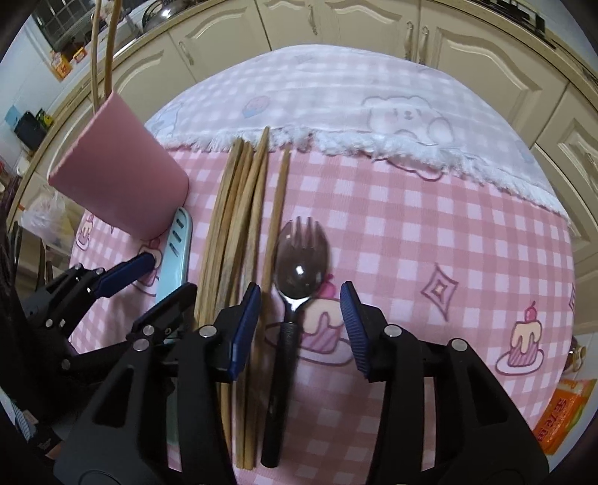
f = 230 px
What's the as-the-crow-flies distance from the spot at pixel (244, 310) to the white fringe located at (374, 146)? Give it in cm. 13.7 cm
whether the dark fork located at (299, 261) is farther from the viewer than the white fringe located at (374, 146) nope
Tell me the distance from the viewpoint to the spot at pixel (200, 252). Give it in cm. 15.8 cm
What distance separates the spot at pixel (323, 150) from the camera? Give it in cm. 16.7 cm
Could you check which is nearer to the camera, the spot at pixel (429, 251) or the spot at pixel (244, 310)? the spot at pixel (244, 310)
I need to know which of the spot at pixel (237, 337) and the spot at pixel (273, 119) is farther from the camera. the spot at pixel (273, 119)
